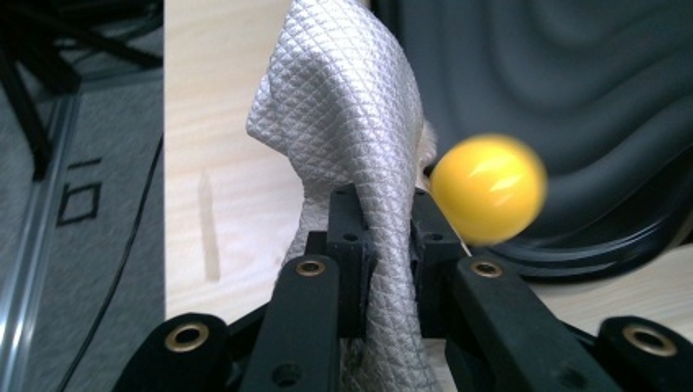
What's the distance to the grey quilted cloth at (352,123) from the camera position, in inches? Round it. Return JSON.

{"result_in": 3}

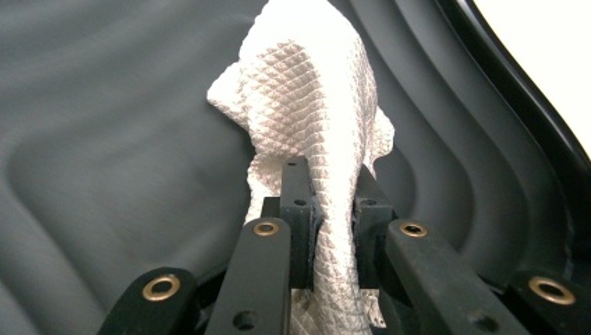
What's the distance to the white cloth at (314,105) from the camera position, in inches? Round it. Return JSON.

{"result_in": 4}

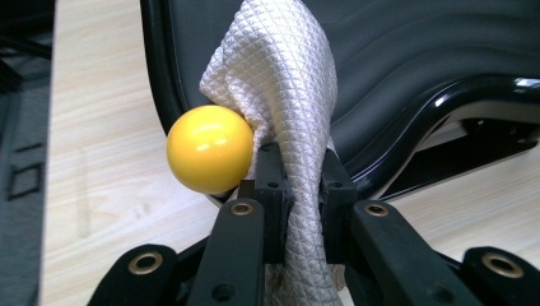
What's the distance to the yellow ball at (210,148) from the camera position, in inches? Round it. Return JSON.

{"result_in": 4}

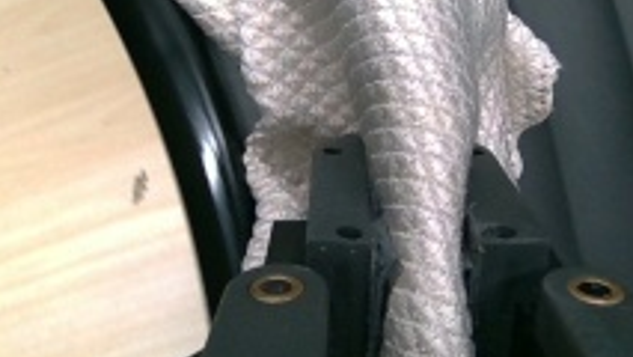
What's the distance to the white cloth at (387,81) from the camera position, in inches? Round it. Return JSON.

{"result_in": 4}

